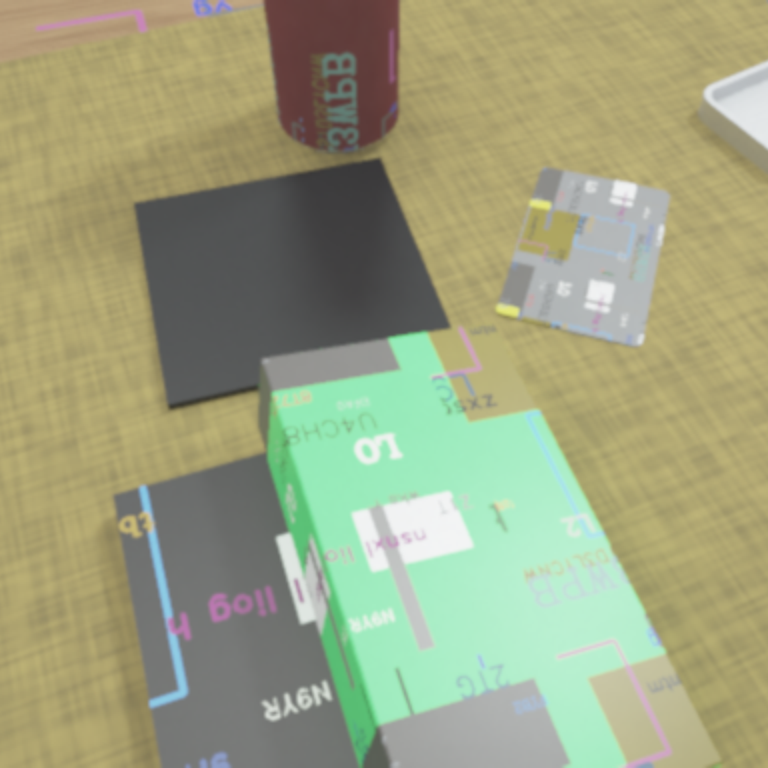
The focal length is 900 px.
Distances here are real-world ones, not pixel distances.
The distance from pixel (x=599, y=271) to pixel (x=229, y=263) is 14.1 cm.
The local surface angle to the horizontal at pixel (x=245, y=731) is 0°.
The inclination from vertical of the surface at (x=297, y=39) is 0°.
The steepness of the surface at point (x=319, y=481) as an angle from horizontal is 9°.
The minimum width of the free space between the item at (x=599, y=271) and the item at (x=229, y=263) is 1.9 cm.
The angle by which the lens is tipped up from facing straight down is 36°.
